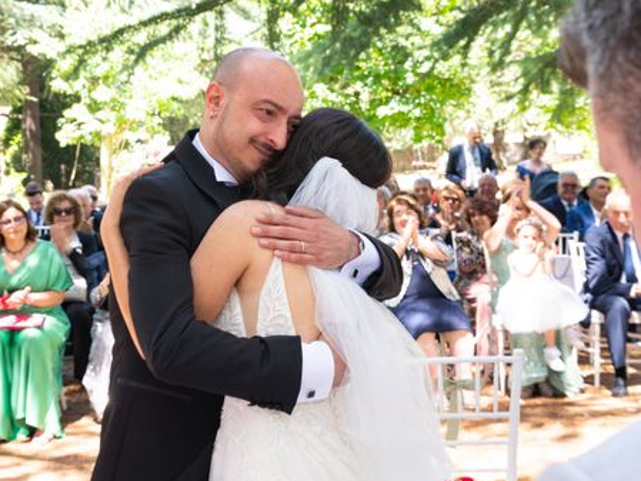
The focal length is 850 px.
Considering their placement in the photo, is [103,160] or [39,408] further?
[103,160]

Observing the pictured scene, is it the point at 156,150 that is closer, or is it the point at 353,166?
the point at 353,166

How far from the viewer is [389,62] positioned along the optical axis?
17.8 feet

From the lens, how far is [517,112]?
16.8ft

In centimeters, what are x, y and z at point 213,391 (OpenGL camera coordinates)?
(-21, -30, -169)

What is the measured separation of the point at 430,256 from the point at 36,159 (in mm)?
19067

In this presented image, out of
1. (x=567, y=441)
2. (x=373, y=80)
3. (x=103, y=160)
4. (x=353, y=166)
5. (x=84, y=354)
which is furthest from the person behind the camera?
(x=103, y=160)

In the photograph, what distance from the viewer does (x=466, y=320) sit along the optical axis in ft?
21.3

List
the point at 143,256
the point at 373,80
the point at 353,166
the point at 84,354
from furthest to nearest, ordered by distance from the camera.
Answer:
the point at 373,80 → the point at 84,354 → the point at 353,166 → the point at 143,256

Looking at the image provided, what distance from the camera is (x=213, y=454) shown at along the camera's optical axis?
1851 mm

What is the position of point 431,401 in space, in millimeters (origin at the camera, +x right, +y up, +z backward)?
(280, -407, -2164)

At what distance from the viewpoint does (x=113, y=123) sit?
946 inches

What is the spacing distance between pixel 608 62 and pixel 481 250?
22.6 ft

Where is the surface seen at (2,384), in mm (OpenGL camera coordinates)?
(-2322, -1053, -6081)

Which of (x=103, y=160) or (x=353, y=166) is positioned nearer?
(x=353, y=166)

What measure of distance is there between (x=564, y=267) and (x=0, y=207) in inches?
188

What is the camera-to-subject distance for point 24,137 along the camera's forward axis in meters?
24.2

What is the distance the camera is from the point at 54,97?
2602 cm

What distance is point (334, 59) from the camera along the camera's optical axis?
207 inches

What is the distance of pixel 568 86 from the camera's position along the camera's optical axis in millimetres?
4809

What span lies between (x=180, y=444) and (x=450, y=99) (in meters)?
15.4

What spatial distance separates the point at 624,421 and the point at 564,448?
943mm

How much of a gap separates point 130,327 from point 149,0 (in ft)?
23.5
